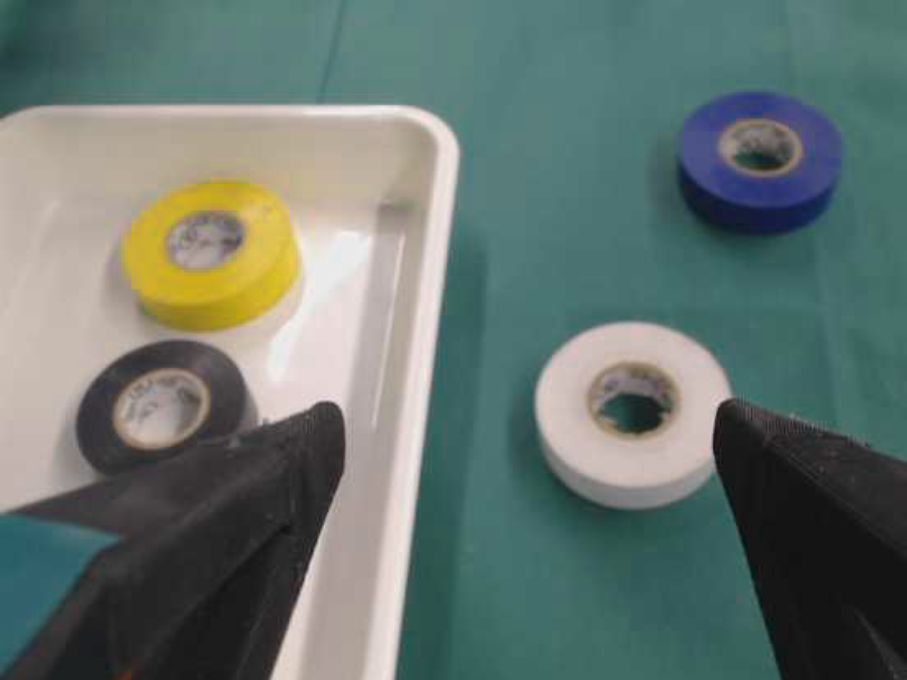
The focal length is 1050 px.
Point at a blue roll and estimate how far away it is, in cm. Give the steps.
Location: (758, 151)
Opposite edges: (679, 163), (840, 163)
Size in pixels = 840 − 679 = 161 px
Physical size ≈ 7.2 cm
Depth = focal length × physical size ÷ size in pixels = 1050 × 7.2 ÷ 161 = 47.0 cm
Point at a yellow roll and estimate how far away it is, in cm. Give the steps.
Location: (209, 255)
Opposite edges: (130, 282), (292, 228)
Size in pixels = √((292 − 130)² + (282 − 228)²) = 171 px
Physical size ≈ 7.3 cm
Depth = focal length × physical size ÷ size in pixels = 1050 × 7.3 ÷ 171 = 44.8 cm
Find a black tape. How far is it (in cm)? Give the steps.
Location: (115, 452)
Opposite edges: (75, 432), (238, 371)
Size in pixels = √((238 − 75)² + (432 − 371)²) = 174 px
Physical size ≈ 6.6 cm
Depth = focal length × physical size ÷ size in pixels = 1050 × 6.6 ÷ 174 = 39.8 cm
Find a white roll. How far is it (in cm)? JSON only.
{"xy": [621, 468], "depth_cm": 39.1}
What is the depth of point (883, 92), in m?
0.522
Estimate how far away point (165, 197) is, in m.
0.476
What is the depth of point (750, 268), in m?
0.464
